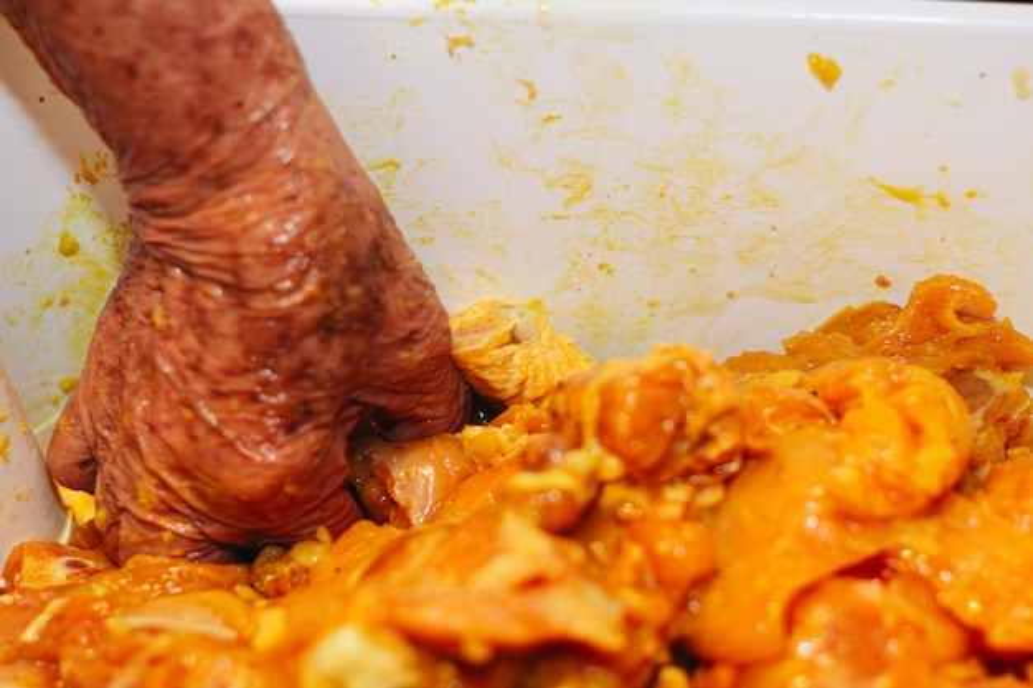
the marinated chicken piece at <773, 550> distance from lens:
36.5 centimeters
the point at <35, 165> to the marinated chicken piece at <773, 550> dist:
26.2 centimeters
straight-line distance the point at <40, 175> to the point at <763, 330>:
24.6 centimeters
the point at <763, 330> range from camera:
50.4 centimeters
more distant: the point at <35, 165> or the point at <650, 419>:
The point at <35, 165>
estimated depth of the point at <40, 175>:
46.3 centimeters
